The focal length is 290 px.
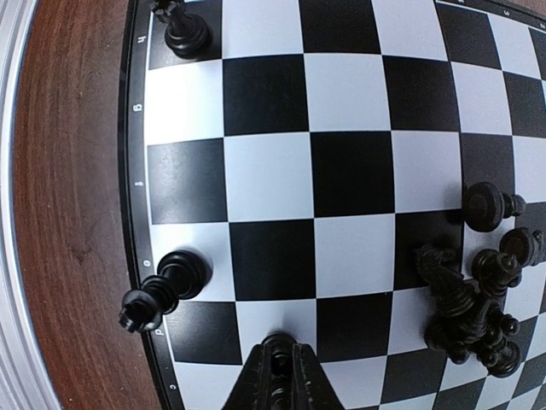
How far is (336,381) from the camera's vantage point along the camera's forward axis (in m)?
0.111

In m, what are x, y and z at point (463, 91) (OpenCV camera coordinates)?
(0.080, -0.047, 0.100)

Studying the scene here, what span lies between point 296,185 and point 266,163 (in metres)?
0.013

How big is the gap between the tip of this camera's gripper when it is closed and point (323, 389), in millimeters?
30

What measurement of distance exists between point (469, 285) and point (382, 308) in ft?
0.121

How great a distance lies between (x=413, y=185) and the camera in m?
0.104

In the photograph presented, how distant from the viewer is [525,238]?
0.091m

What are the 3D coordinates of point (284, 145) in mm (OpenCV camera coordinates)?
(3, -21, 104)

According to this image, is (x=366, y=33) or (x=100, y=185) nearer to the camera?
(x=366, y=33)

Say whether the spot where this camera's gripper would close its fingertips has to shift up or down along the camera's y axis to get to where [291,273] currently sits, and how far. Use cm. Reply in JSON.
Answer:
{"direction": "up", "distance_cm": 2.8}

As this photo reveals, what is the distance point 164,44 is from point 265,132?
0.059 meters

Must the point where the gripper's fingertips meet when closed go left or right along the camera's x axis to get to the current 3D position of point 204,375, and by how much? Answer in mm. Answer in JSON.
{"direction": "left", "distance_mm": 34}

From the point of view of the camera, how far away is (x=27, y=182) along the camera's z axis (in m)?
0.125

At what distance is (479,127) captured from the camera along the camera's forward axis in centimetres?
10.1

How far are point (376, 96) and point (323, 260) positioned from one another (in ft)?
0.216

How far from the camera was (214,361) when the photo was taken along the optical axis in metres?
0.111

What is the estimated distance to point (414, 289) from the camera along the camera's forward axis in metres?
0.106

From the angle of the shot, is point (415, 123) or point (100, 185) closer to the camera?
point (415, 123)

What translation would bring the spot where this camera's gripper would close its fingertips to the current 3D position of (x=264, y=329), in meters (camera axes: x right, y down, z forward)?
(-0.007, -0.004, 0.017)

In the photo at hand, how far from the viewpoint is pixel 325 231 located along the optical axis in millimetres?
106

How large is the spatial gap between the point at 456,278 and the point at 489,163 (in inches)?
2.04

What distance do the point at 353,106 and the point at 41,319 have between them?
0.696 feet

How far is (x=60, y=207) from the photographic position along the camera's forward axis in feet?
0.410

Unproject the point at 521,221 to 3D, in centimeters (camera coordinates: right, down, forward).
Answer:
(11.6, 0.9, 10.3)
